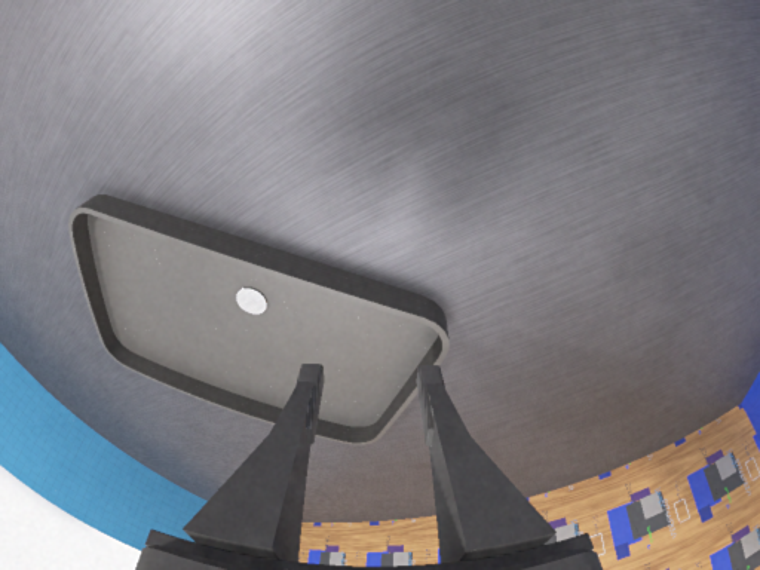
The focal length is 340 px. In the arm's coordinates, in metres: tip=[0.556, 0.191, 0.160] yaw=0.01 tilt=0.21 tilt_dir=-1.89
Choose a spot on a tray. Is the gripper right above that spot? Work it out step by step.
Tray: at (236, 349)
Spot straight below the gripper: (381, 264)
Error right in the image ≈ -0.118 m
Error up in the image ≈ -0.090 m
Image right, in the arm's axes = (cos(yaw), sin(yaw)) = (cos(0.01), sin(0.01)) = (1.000, 0.010)
Image up, in the arm's axes = (-sin(yaw), cos(yaw)) = (-0.010, 1.000)
Move = error right × image right + error up × image up = -0.118 × (1.000, 0.010) + (-0.090) × (-0.010, 1.000) = (-0.117, -0.091) m
Target = tip + move = (0.556, 0.191) + (-0.117, -0.091) = (0.439, 0.100) m
Length of the move = √((-0.117)² + (-0.091)²) = 0.148 m
Lined up (within 0.02 m)? 0.148 ≥ 0.02, so no
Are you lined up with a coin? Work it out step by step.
Coin: at (251, 300)
Spot straight below the gripper: (381, 264)
Error right in the image ≈ -0.089 m
Error up in the image ≈ -0.032 m
Image right, in the arm's axes = (cos(yaw), sin(yaw)) = (cos(0.01), sin(0.01)) = (1.000, 0.010)
Image up, in the arm's axes = (-sin(yaw), cos(yaw)) = (-0.010, 1.000)
Move = error right × image right + error up × image up = -0.089 × (1.000, 0.010) + (-0.032) × (-0.010, 1.000) = (-0.089, -0.033) m
Target = tip + move = (0.556, 0.191) + (-0.089, -0.033) = (0.467, 0.158) m
Length of the move = √((-0.089)² + (-0.033)²) = 0.095 m
Lined up (within 0.02 m)? 0.095 ≥ 0.02, so no
